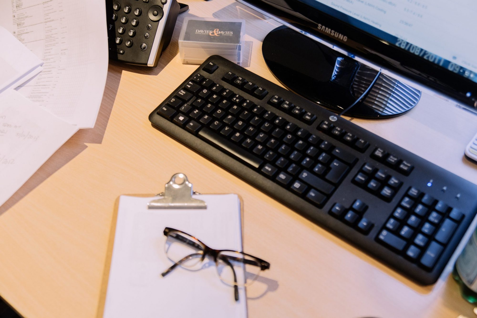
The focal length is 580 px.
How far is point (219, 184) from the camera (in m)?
0.776
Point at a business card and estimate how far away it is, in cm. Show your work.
Pixel: (213, 31)
Opposite edges: (185, 31), (240, 32)
Size in the image = sqrt((240 - 185)^2 + (32 - 31)^2) = 55 px
Physical size: about 8.5 cm
Distance from the camera = focal length * physical size / size in the image = 580 * 8.5 / 55 = 89.6 cm
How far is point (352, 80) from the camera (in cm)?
90.1
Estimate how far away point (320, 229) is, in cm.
73.8
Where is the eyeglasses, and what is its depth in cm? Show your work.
Pixel: (222, 259)
Opposite edges: (166, 243), (258, 275)
Size in the image = sqrt((258 - 166)^2 + (275 - 243)^2) = 97 px
Physical size: about 11.7 cm
Distance from the camera = focal length * physical size / size in the image = 580 * 11.7 / 97 = 70.0 cm
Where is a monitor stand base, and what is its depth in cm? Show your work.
Pixel: (333, 77)
Opposite edges: (261, 47), (409, 110)
Size in the image = sqrt((409 - 261)^2 + (110 - 47)^2) = 161 px
Physical size: about 24.9 cm
Distance from the camera = focal length * physical size / size in the image = 580 * 24.9 / 161 = 89.7 cm
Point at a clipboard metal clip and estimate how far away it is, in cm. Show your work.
Pixel: (177, 196)
Opposite edges: (147, 203), (197, 193)
Size in the image = sqrt((197 - 147)^2 + (203 - 193)^2) = 51 px
Physical size: about 6.6 cm
Distance from the camera = focal length * physical size / size in the image = 580 * 6.6 / 51 = 75.1 cm
